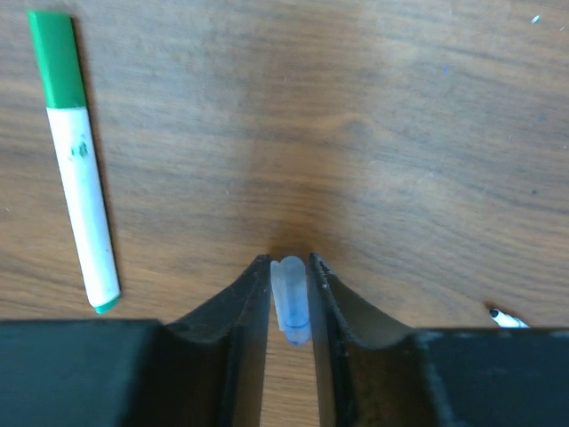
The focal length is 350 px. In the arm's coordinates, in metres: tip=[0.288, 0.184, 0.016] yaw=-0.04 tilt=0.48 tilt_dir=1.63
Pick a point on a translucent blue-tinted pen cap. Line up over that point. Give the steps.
Translucent blue-tinted pen cap: at (289, 271)
Where the gripper would land: (288, 261)
Offset right in the image ≈ 0.001 m
Offset up in the image ≈ -0.003 m
Image right, in the arm's axes = (cos(yaw), sin(yaw)) = (cos(-0.04), sin(-0.04)) = (0.999, -0.040)
Image up, in the arm's axes = (-sin(yaw), cos(yaw)) = (0.040, 0.999)
Move = offset right × image right + offset up × image up = 0.001 × (0.999, -0.040) + (-0.003) × (0.040, 0.999) = (0.001, -0.003) m
Target = tip + move = (0.288, 0.184) + (0.001, -0.003) = (0.289, 0.181) m
Distance to move = √(0.001² + (-0.003)²) = 0.003 m
Lined up to begin with (within 0.02 m)? 0.003 < 0.02, so yes
